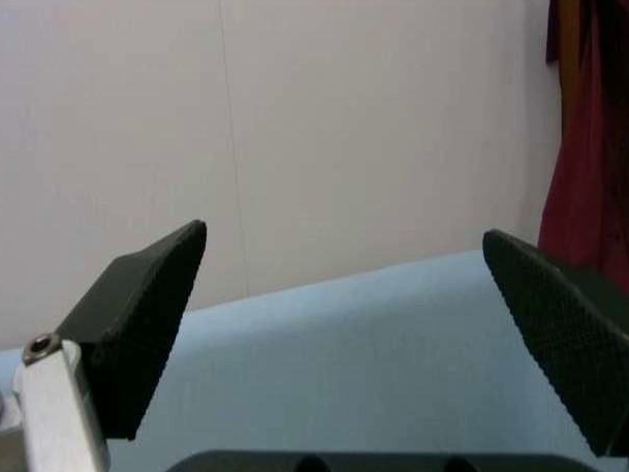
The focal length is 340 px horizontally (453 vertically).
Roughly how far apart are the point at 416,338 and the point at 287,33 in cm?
52.1

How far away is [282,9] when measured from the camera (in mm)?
666

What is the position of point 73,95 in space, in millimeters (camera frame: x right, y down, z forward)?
(-435, -191, 598)

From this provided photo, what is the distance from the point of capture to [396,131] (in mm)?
765

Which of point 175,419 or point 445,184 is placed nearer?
point 175,419

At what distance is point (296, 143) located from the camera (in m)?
0.705

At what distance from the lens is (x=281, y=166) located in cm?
70.2

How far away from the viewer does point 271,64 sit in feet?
2.207

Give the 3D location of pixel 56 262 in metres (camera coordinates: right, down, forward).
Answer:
(-0.484, 0.038, 0.620)

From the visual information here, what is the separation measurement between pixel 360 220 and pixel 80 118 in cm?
57.1

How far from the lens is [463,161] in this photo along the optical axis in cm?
81.5

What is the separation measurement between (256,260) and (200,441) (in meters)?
0.275

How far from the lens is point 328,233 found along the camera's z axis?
0.743 m

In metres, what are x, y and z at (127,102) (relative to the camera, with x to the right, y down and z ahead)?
(-0.349, -0.187, 0.619)

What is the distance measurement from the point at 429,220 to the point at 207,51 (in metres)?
0.565

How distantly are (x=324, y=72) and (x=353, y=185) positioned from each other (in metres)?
0.190

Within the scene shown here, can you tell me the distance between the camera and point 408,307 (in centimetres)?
64.2

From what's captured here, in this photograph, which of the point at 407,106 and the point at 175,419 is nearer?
the point at 175,419

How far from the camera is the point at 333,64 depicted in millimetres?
704

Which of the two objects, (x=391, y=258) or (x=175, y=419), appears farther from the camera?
(x=391, y=258)

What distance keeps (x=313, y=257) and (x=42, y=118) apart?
1.787 ft
